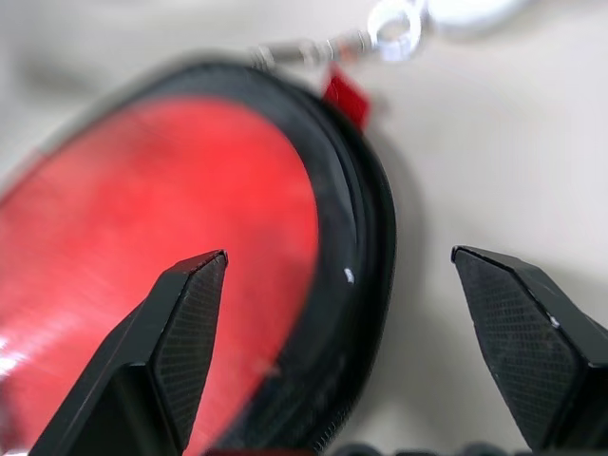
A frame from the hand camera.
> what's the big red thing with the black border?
it looks like a case or pouch with a rounded edge.
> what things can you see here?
i can see a red and black case or pouch, a small red tab, a metal clip with a ring, a white rounded object, a pale surface and two black gripper fingers.
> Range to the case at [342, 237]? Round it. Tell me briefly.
Approximately 12 cm.
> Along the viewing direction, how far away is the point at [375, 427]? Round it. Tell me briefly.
Its depth is about 11 cm.
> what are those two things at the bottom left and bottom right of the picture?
black gripper fingers
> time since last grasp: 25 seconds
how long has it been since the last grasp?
25 seconds
